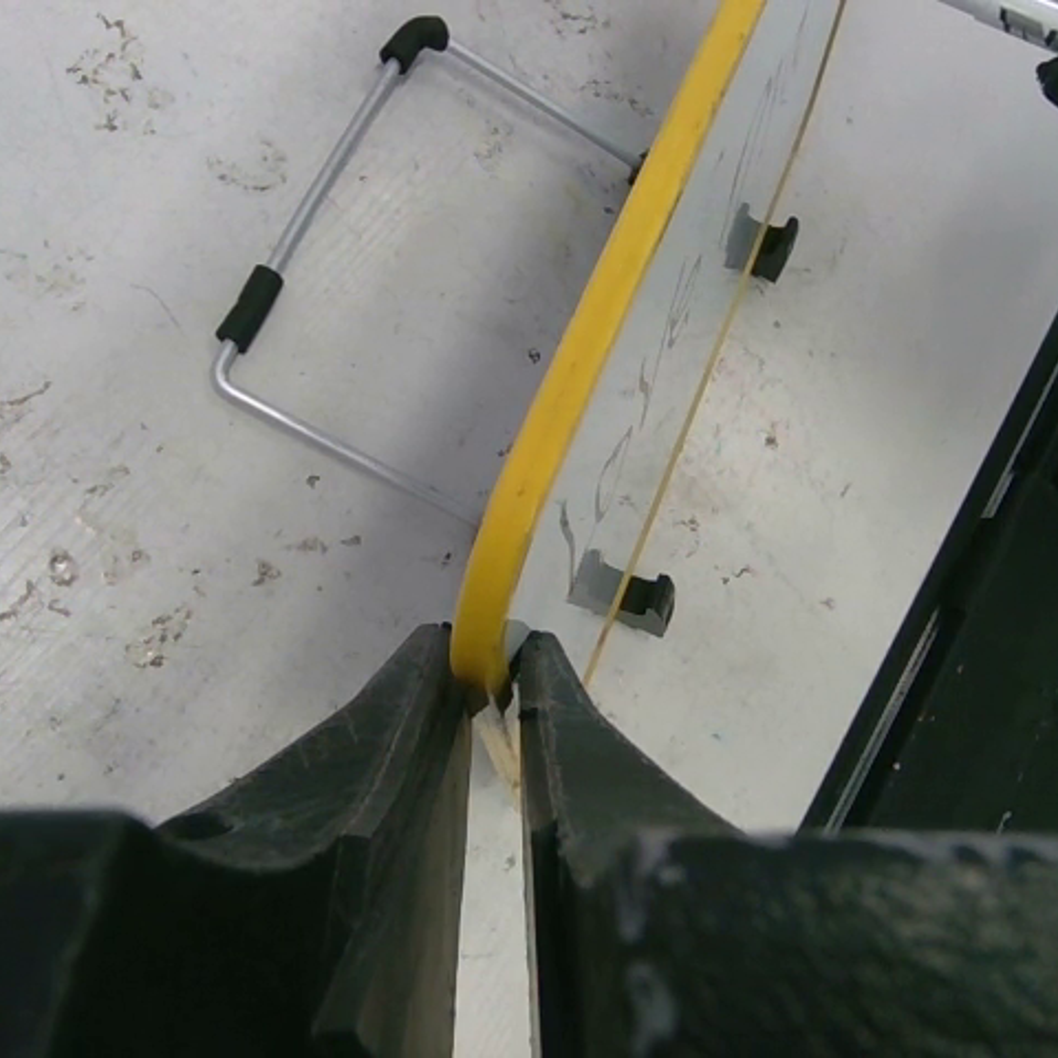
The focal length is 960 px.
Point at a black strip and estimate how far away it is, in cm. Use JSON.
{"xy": [263, 285], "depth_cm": 29.5}
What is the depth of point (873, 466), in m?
0.41
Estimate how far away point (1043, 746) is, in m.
0.43
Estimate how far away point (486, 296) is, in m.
0.33
